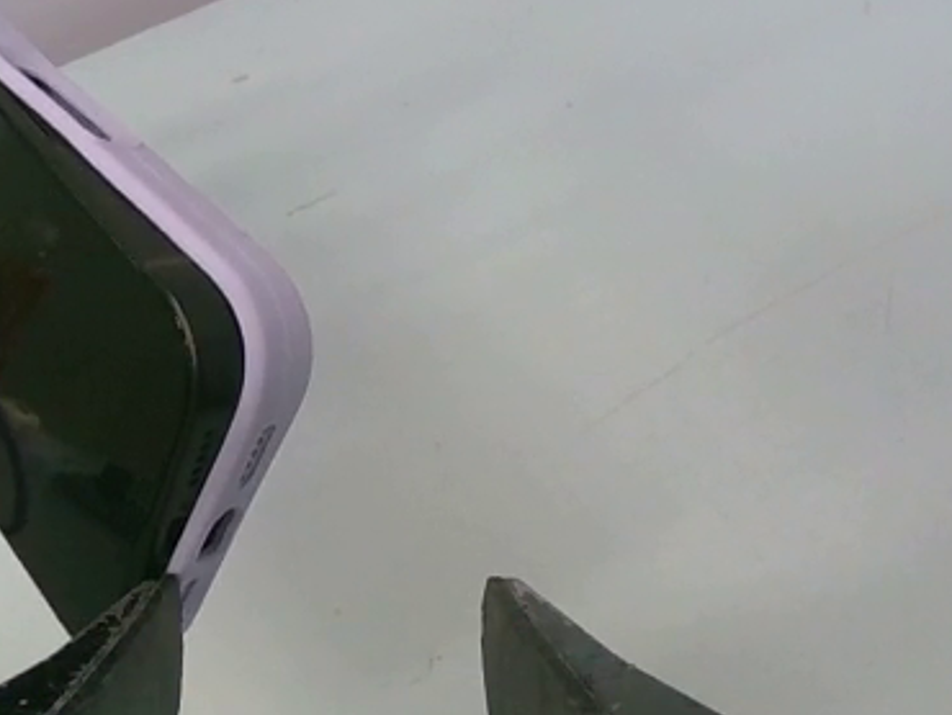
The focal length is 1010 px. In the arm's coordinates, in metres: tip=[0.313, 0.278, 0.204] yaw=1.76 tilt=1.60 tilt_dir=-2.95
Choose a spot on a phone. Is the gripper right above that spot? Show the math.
Phone: at (101, 348)
Spot straight below the gripper: (329, 598)
Error right in the image ≈ -0.019 m
Error up in the image ≈ 0.010 m
Image right, in the arm's axes = (cos(yaw), sin(yaw)) = (cos(1.76), sin(1.76)) = (-0.188, 0.982)
Image up, in the arm's axes = (-sin(yaw), cos(yaw)) = (-0.982, -0.188)
Move = error right × image right + error up × image up = -0.019 × (-0.188, 0.982) + 0.010 × (-0.982, -0.188) = (-0.006, -0.021) m
Goal = tip + move = (0.313, 0.278) + (-0.006, -0.021) = (0.307, 0.257) m
Length of the move = √((-0.006)² + (-0.021)²) = 0.022 m
Lined up (within 0.02 m)? 0.022 ≥ 0.02, so no
